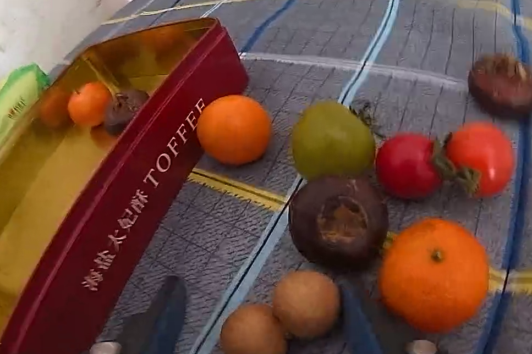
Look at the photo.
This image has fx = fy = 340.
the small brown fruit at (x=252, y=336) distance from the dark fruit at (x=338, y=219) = 2.0 inches.
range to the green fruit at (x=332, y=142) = 5.2 inches.
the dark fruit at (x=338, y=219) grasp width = 1.5 inches.
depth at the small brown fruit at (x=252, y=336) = 4.3 inches.
